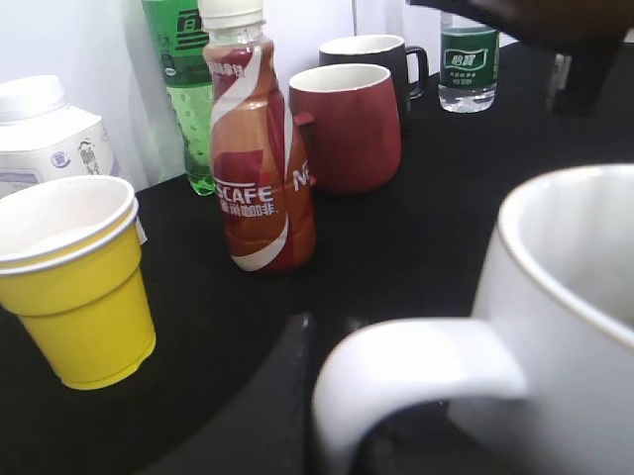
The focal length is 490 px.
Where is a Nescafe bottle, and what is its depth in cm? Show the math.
Pixel: (261, 158)
Opposite edges: (211, 142), (286, 127)
Size in the image = sqrt((286 - 211)^2 + (142 - 127)^2) = 76 px
Actual size: about 4.2 cm
Depth = focal length * actual size / size in the image = 490 * 4.2 / 76 = 27.1 cm
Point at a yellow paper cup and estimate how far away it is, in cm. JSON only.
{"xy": [73, 283], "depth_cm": 19.8}
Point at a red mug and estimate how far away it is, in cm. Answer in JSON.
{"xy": [348, 123], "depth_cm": 34.6}
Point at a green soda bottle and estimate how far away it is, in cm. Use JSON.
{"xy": [187, 90], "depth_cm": 35.1}
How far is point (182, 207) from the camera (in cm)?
38.4
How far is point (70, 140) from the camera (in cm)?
28.0
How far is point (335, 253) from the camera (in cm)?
30.5
